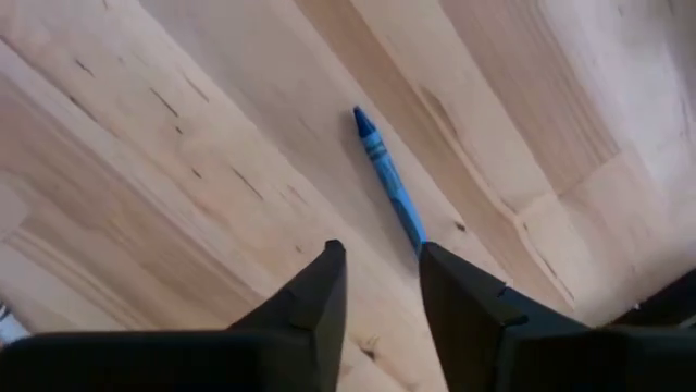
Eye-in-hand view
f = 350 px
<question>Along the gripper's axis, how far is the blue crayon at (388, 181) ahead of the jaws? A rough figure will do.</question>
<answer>6 cm</answer>
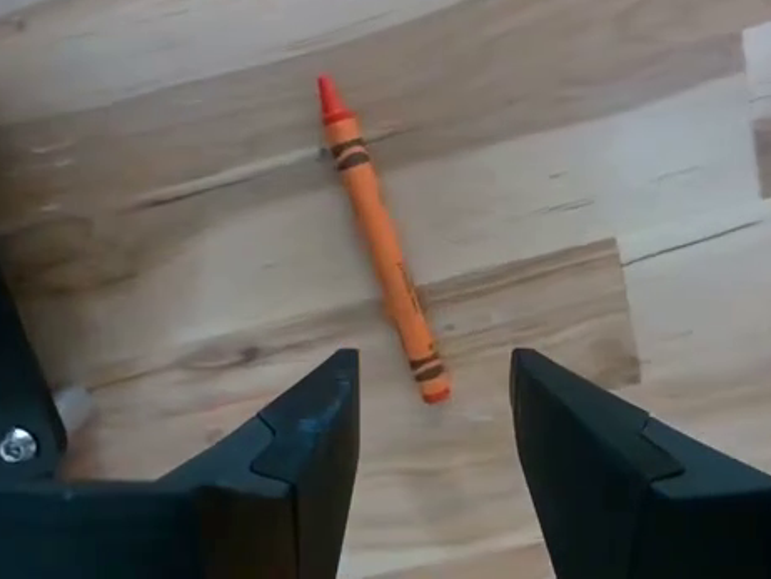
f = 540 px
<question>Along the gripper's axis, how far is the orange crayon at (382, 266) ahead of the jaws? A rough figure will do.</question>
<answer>4 cm</answer>
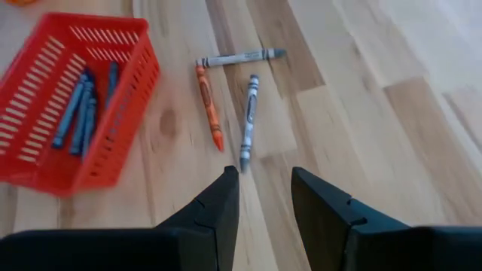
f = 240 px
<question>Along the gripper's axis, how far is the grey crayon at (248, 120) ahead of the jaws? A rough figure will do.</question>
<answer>11 cm</answer>
